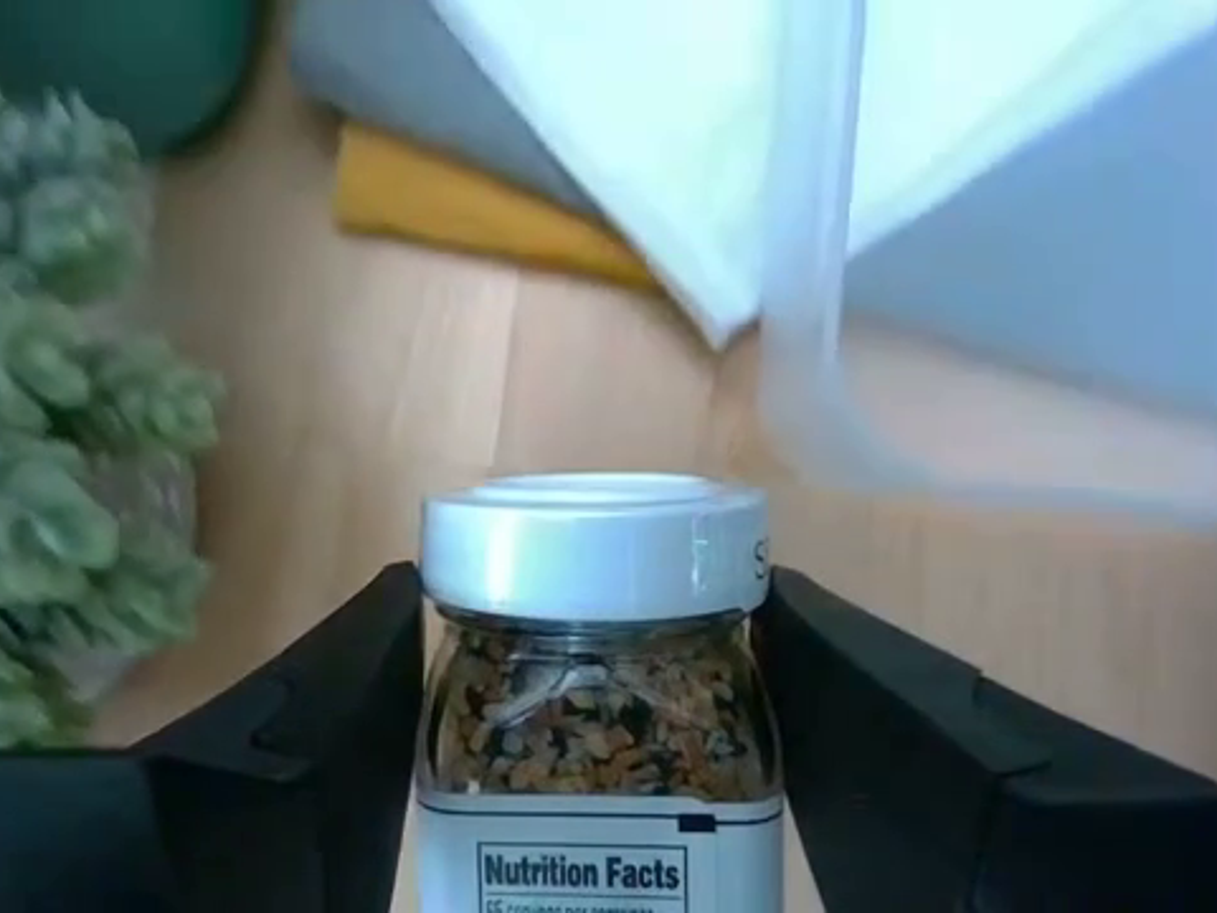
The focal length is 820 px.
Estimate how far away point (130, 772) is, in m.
0.036
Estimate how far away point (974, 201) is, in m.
0.182
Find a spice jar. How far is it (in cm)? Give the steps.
Position in the image: (599, 777)
Endpoints: (427, 693), (761, 693)
Size in pixels = 761 - 427 = 334 px
True size: about 3.5 cm
Depth = focal length * true size / size in pixels = 820 * 3.5 / 334 = 8.6 cm
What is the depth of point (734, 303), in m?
0.181
